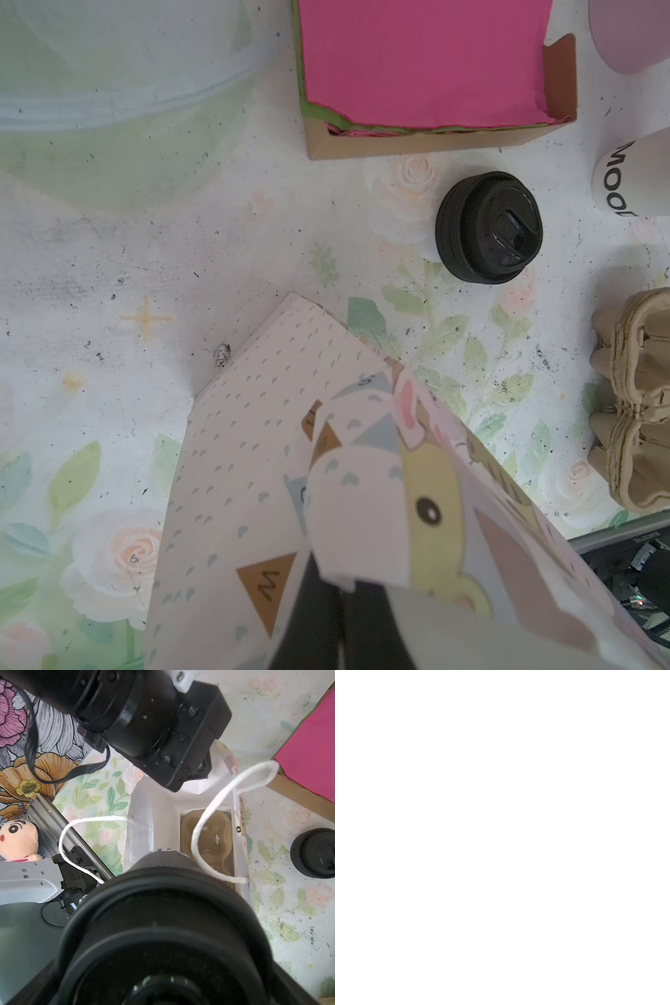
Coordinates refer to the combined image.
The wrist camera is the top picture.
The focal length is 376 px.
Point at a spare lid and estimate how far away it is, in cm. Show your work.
Position in the image: (489, 229)
Opposite edges: (436, 242), (541, 216)
Apparent span = √((541 - 436)² + (242 - 216)²) = 108 px
True span ≈ 9.2 cm
Distance from the camera = focal length × true span / apparent span = 376 × 9.2 / 108 = 32.0 cm
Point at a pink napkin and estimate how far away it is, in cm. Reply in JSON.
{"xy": [423, 63], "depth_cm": 26.9}
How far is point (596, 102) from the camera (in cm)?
37.2
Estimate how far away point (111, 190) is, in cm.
25.7
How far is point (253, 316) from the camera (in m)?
0.297
